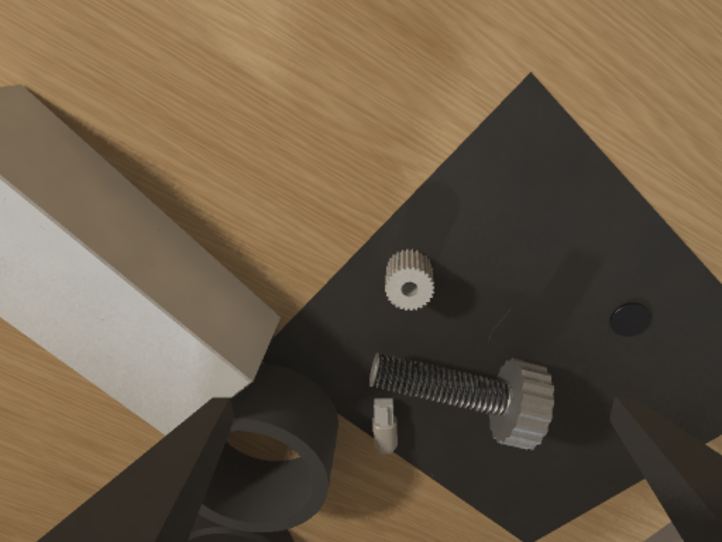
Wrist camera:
Tell me how far into the scene the bolt at x=506, y=398 sits, measured from the camera. No need to be exact.
=> 0.26 m
Depth to the block at x=83, y=259, please. No need to be exact.
=> 0.21 m
Compared to the gear at x=409, y=271, how much farther from the lens is the plug at x=385, y=426? No need to be exact.
=> 0.06 m
How far is the point at x=278, y=13 from me, looking through this camera? No need to be exact.
=> 0.21 m
Identify whichever of the point at x=526, y=494 and the point at x=642, y=74 lies farther from the camera.
=> the point at x=526, y=494
How far away does the point at x=543, y=160 sit from the point where this was shot? No need to be exact.
=> 0.23 m
distance camera the point at x=533, y=154
No need to be exact.
=> 0.23 m
Camera-to-point at x=4, y=185 range? No need to be exact.
=> 0.20 m
